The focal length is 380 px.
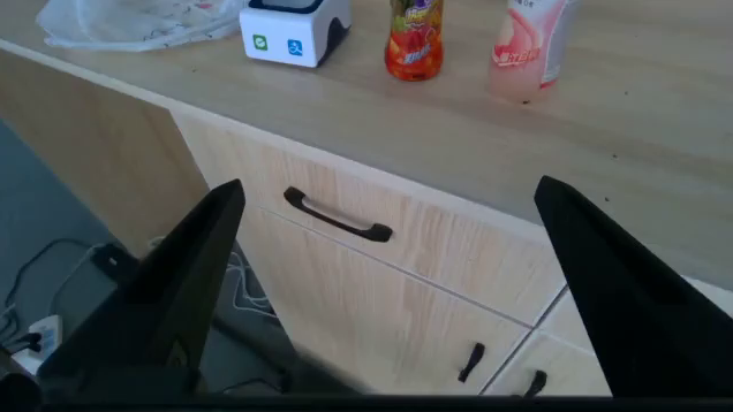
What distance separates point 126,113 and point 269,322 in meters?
0.834

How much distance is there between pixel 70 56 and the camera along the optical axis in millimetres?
478

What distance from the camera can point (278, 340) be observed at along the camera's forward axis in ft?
4.253

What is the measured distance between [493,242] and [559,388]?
308 mm

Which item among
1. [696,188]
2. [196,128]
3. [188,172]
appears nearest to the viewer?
[696,188]

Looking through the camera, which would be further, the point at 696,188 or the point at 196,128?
the point at 196,128

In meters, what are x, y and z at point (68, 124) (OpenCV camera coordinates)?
(-0.850, -0.232, 1.061)

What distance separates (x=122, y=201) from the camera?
50.84 inches

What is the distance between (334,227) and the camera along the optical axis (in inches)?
17.32

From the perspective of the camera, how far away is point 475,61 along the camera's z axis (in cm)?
43.8

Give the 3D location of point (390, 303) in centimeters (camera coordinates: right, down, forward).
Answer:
(3.3, 14.1, 54.7)

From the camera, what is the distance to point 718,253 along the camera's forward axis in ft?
0.923

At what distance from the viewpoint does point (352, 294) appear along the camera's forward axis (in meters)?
0.603

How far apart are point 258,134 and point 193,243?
12.39 inches

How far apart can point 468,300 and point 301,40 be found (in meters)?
0.345

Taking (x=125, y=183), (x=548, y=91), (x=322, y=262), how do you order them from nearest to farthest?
1. (x=548, y=91)
2. (x=322, y=262)
3. (x=125, y=183)

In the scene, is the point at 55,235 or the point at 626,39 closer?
the point at 626,39

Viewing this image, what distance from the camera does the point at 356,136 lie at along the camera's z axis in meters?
0.376

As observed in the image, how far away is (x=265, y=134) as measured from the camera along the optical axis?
15.15 inches

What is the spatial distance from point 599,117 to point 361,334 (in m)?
0.580

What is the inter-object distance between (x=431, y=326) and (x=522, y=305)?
0.182 m

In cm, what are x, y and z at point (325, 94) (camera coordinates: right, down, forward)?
(-4.6, -12.3, 41.7)

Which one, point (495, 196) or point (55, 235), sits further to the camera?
point (55, 235)
